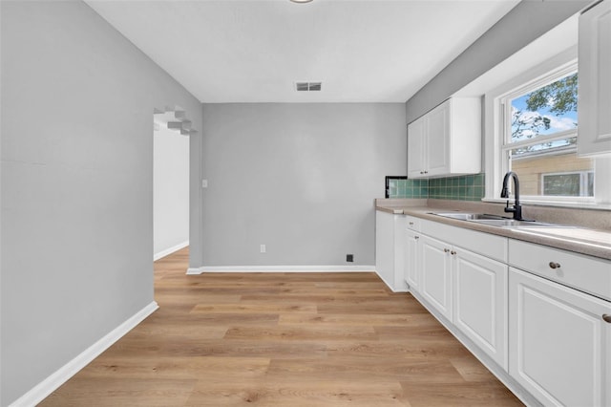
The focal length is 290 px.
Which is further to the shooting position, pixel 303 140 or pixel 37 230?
pixel 303 140

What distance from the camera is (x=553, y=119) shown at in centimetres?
218

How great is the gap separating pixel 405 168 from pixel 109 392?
12.5 ft

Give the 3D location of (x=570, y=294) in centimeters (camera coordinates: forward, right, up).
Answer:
(122, 110, -38)

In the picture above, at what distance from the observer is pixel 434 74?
3070mm

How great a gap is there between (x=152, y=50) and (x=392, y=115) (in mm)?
2971

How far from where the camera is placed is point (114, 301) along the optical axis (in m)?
2.23

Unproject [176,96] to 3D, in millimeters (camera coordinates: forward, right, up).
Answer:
(3234, -1431, 1178)

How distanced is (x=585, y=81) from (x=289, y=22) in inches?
71.3

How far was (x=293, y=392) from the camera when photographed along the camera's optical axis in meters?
1.65

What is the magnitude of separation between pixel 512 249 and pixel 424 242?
114 centimetres

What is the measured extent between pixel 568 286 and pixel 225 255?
3.63m

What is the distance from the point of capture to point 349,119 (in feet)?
13.3

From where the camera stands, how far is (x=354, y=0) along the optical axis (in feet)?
6.24

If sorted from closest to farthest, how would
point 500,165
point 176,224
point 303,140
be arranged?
point 500,165
point 303,140
point 176,224

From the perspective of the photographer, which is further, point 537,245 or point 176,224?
point 176,224

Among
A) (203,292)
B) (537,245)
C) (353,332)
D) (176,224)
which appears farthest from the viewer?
(176,224)

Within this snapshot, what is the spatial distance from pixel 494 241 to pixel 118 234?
2.62m

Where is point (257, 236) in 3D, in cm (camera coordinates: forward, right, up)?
(407, -67, -46)

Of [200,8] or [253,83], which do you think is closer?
[200,8]

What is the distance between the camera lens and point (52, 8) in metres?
1.68

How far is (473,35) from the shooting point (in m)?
2.30

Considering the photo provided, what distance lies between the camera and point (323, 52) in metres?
2.57
